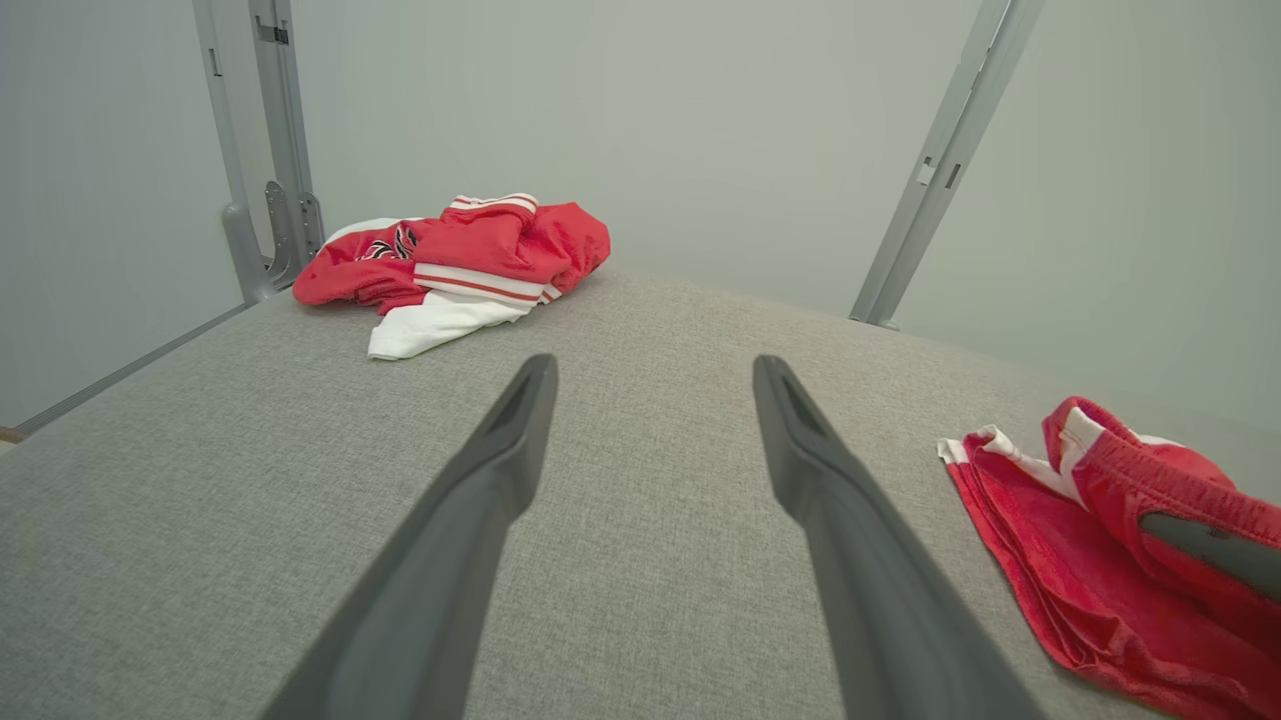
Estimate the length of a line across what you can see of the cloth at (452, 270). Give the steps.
Actual span ≈ 20.6 cm
Edges: (349, 299), (607, 228)
Span in the image = sqrt((607 - 349)^2 + (299 - 228)^2) = 268 px
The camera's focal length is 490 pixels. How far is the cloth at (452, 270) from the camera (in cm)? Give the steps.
Depth = focal length * actual span / span in the image = 490 * 20.6 / 268 = 37.7 cm
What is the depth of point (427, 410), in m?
0.272
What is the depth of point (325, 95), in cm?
75.8
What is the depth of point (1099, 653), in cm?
19.2
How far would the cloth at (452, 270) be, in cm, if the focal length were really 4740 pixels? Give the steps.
Depth = focal length * actual span / span in the image = 4740 * 20.6 / 268 = 364.3 cm
